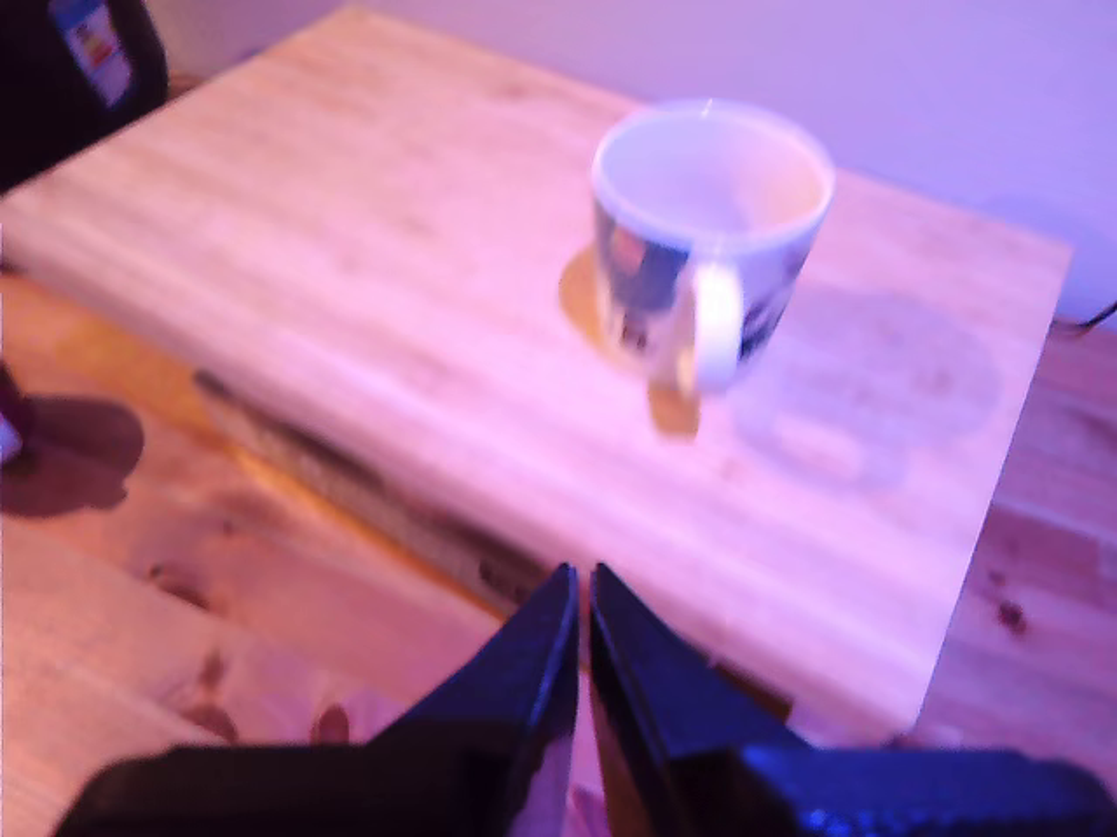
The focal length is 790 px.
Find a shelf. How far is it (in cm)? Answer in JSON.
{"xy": [435, 332], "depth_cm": 35.2}
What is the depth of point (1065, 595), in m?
0.427
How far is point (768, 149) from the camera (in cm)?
29.8
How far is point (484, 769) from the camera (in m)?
0.063
